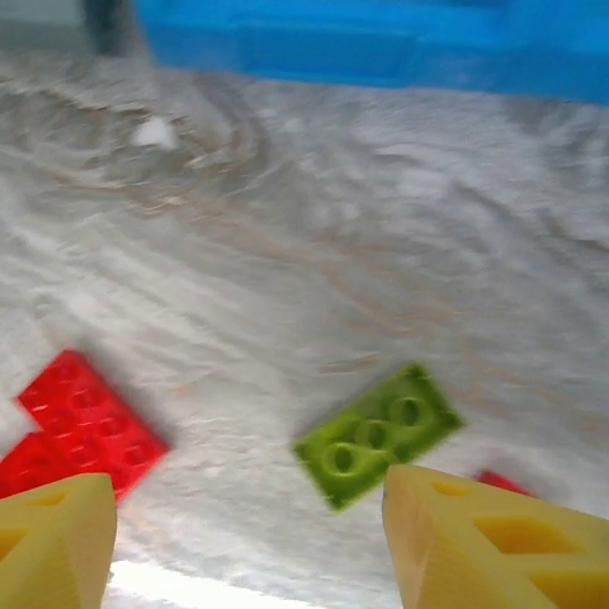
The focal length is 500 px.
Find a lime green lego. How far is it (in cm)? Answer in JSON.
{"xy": [402, 415], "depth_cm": 19.8}
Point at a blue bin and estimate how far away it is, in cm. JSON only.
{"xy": [572, 50], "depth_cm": 18.1}
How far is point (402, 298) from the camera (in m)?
0.225
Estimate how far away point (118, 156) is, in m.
0.247
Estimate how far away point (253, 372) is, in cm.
22.5
